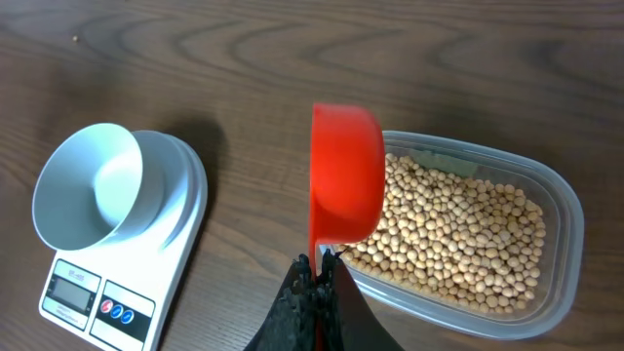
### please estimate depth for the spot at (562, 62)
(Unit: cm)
29

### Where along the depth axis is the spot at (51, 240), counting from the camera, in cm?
27

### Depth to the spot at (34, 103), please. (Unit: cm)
46

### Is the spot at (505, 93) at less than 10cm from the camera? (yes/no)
no

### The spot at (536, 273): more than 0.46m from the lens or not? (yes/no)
no

